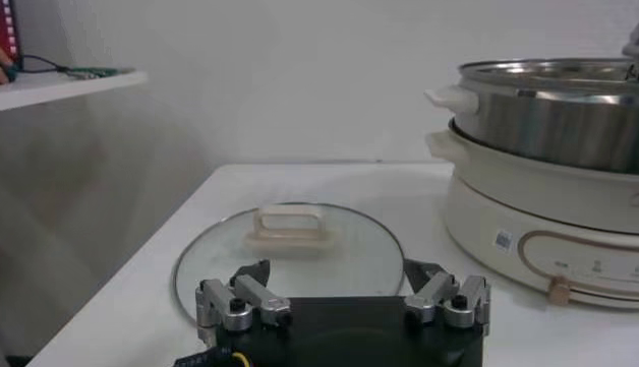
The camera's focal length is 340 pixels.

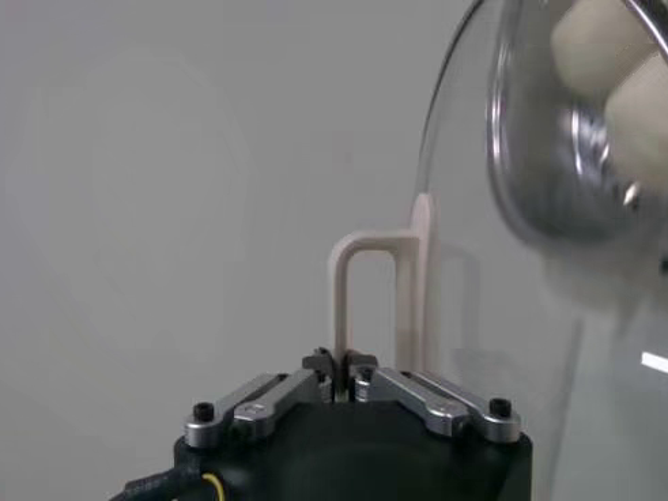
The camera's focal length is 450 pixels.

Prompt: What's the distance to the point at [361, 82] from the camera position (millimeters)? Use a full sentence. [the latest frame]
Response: The point at [361, 82] is at a depth of 525 mm.

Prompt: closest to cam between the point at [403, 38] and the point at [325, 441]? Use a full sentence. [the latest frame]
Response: Comparing the point at [403, 38] and the point at [325, 441], the smaller distance from the camera belongs to the point at [325, 441].

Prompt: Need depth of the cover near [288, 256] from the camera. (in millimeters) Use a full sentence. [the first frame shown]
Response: From where the picture was taken, the cover near [288, 256] is about 426 mm away.

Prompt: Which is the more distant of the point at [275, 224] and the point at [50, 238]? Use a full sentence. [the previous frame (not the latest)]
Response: For the point at [275, 224] versus the point at [50, 238], the deeper object is the point at [50, 238].

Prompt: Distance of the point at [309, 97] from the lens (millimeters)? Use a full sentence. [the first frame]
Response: The point at [309, 97] appears at a camera distance of 696 mm.

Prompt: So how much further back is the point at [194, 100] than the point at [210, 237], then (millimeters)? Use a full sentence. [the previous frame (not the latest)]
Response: Depth-wise, the point at [194, 100] exceeds the point at [210, 237] by 244 mm.

